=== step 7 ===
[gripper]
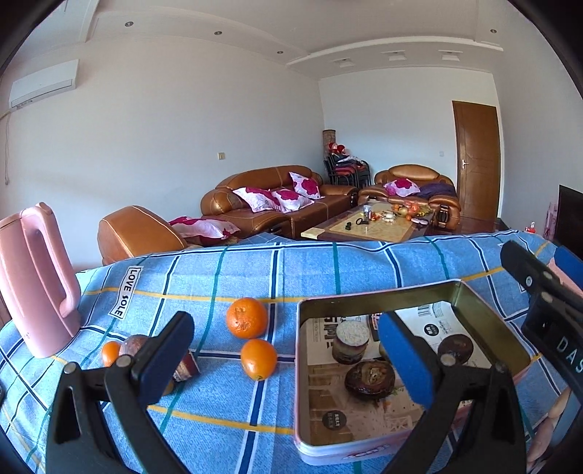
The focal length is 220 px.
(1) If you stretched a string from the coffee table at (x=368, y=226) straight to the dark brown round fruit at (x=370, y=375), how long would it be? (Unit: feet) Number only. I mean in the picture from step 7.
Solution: 5.0
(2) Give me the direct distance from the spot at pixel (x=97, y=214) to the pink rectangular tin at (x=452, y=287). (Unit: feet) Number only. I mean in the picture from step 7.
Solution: 7.8
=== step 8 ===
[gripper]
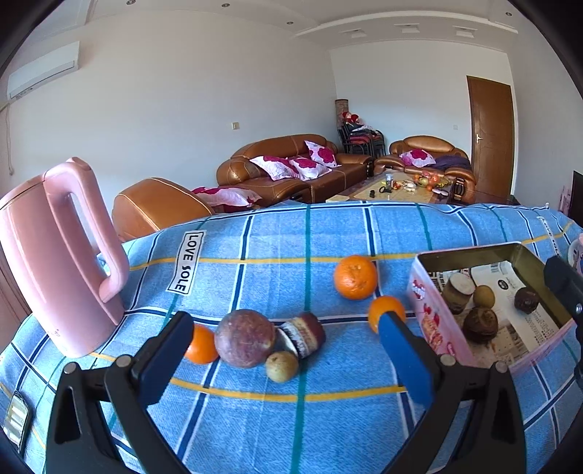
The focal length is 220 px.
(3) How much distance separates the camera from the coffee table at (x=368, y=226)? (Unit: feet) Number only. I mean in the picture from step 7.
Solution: 5.0
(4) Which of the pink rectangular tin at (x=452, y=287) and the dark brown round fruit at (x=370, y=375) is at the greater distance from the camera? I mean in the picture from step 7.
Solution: pink rectangular tin
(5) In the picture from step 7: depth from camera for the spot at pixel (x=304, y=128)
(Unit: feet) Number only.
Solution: 11.9
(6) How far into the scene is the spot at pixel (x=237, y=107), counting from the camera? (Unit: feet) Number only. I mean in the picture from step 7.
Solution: 8.2
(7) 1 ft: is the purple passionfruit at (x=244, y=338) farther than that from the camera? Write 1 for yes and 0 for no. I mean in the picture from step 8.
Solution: 0
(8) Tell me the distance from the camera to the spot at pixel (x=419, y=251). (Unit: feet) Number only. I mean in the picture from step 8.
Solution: 0.8
